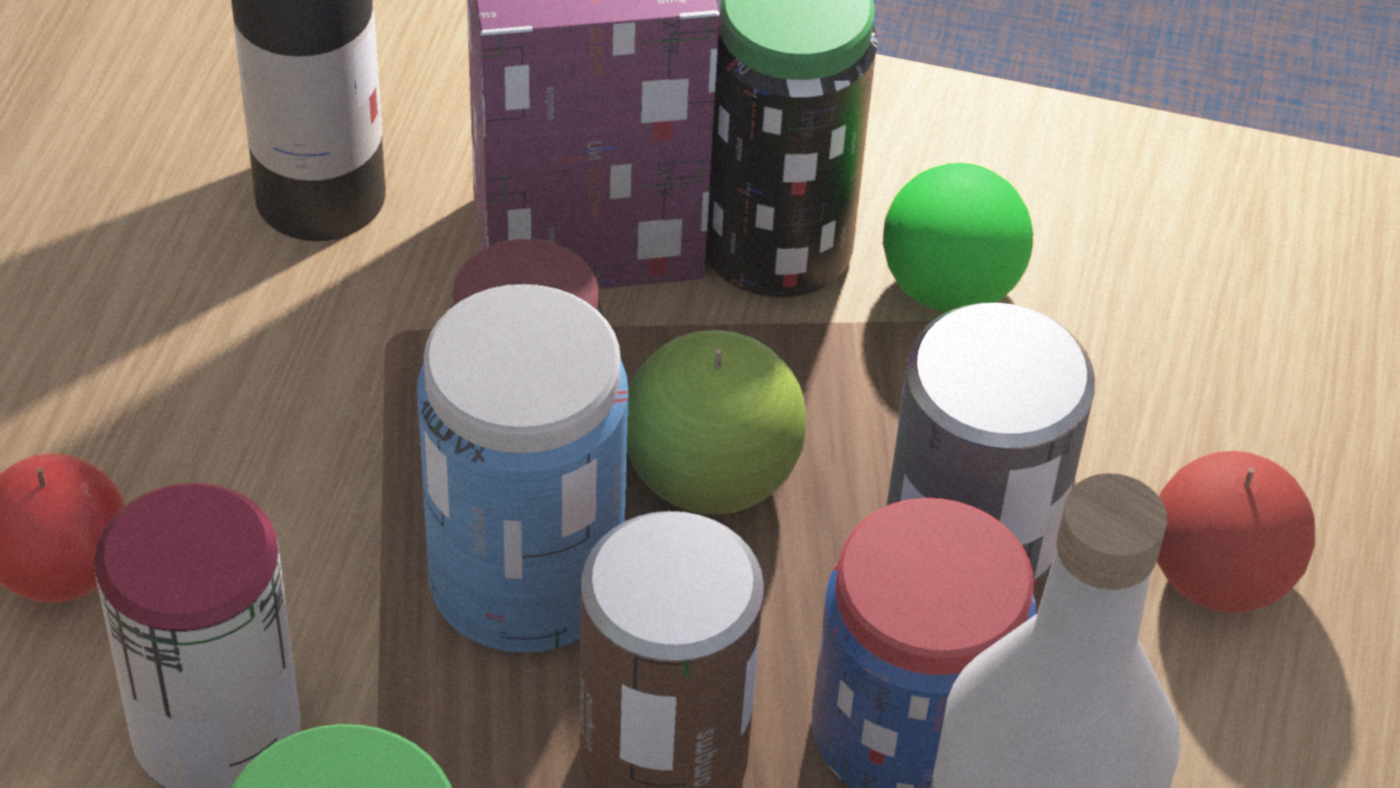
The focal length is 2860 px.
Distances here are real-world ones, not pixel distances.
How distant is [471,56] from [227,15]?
0.695 feet

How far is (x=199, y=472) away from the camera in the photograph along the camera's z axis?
3.968ft

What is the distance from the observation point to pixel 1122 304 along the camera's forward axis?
4.231 feet

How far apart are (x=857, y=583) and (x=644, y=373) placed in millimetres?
166

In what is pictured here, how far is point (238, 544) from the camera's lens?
1.036 m

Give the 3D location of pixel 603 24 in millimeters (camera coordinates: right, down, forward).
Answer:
(-39, -150, 1159)

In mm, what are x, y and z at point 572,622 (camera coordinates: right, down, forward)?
(-51, 91, 1142)

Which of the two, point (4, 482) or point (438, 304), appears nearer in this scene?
point (4, 482)

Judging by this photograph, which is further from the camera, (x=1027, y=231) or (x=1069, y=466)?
(x=1027, y=231)

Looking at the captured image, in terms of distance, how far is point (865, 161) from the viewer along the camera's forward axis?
4.399ft

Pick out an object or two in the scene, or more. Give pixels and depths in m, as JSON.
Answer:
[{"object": "can", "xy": [995, 420], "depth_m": 1.100}]

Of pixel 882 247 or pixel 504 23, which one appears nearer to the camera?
pixel 504 23

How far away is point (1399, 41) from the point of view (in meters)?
2.327

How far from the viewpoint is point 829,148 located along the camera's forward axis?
120.9 centimetres

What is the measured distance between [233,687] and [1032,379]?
12.89 inches

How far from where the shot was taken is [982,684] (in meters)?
0.904

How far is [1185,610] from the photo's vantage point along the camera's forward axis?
3.880 ft

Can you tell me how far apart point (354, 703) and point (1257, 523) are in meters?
0.367
